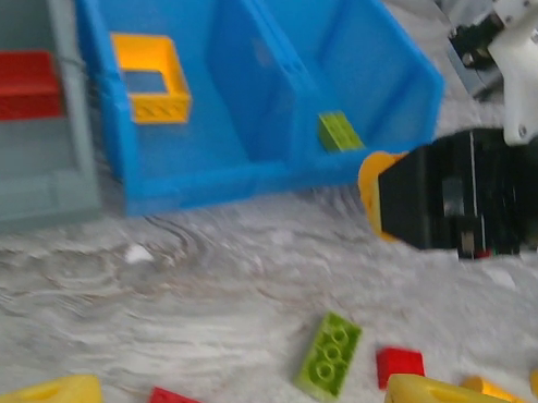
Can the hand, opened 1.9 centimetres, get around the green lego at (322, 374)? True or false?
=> False
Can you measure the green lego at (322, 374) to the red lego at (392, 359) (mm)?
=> 61 millimetres
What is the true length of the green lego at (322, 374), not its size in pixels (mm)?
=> 67 millimetres
